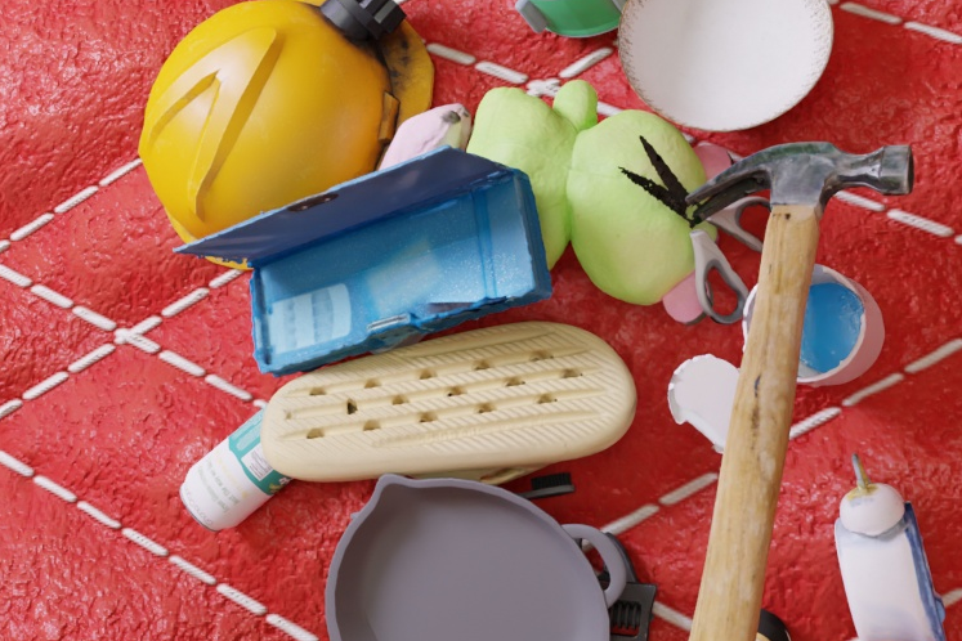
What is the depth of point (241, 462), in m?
0.85
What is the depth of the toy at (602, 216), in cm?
82.8
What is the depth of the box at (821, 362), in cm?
74.9
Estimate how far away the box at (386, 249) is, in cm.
78.1
